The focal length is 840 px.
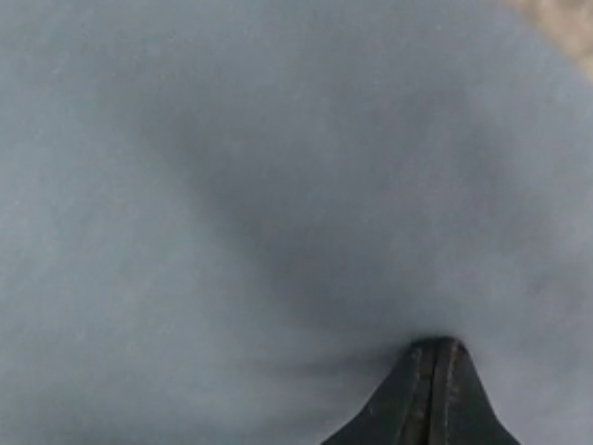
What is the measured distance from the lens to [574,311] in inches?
5.85

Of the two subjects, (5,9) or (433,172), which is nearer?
(5,9)

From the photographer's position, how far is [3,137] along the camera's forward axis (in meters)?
0.112

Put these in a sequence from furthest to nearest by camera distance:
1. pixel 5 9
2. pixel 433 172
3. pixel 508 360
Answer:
pixel 508 360 → pixel 433 172 → pixel 5 9

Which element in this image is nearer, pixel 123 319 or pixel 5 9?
pixel 5 9

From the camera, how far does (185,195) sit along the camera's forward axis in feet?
0.396

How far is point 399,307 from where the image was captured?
13.9 centimetres

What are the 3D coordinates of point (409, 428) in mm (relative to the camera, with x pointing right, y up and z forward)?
(13, -25, 100)

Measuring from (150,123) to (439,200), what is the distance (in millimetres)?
44

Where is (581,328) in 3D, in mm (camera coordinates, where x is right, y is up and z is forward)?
(53, -20, 152)

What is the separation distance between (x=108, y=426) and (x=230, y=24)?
0.227ft

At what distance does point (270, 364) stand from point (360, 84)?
5.0 cm

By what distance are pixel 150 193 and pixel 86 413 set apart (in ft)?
0.134

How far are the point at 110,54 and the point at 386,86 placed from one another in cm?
3.5

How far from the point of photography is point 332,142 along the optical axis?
0.394ft

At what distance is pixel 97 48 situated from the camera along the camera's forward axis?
0.350 ft

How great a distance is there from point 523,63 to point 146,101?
0.172ft

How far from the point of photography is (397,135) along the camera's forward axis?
122 millimetres

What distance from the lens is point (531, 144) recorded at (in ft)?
0.419

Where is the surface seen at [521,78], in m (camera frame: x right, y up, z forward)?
(0.033, 0.021, 0.121)

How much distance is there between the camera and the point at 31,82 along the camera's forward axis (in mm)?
108

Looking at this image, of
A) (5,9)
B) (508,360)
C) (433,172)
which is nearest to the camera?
(5,9)

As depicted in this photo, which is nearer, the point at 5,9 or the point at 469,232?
the point at 5,9
